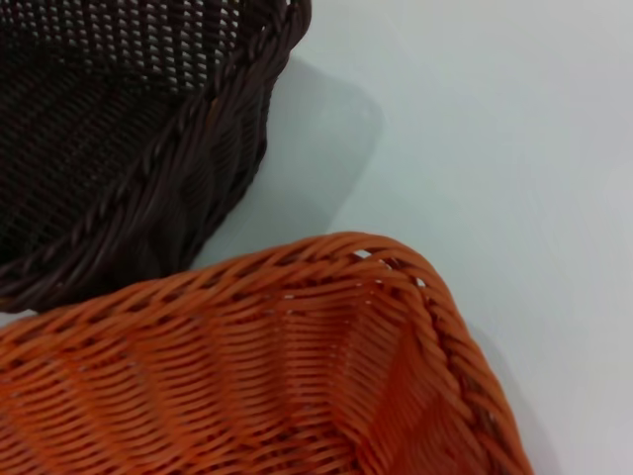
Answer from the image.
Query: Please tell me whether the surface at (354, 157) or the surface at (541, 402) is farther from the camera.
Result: the surface at (354, 157)
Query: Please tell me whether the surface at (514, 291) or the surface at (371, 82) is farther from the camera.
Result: the surface at (371, 82)
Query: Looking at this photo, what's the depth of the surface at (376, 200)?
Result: 37.5 cm
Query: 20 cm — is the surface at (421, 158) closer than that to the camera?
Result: nope
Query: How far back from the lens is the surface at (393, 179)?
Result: 38.2 cm
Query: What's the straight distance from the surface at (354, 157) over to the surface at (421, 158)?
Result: 4.4 cm
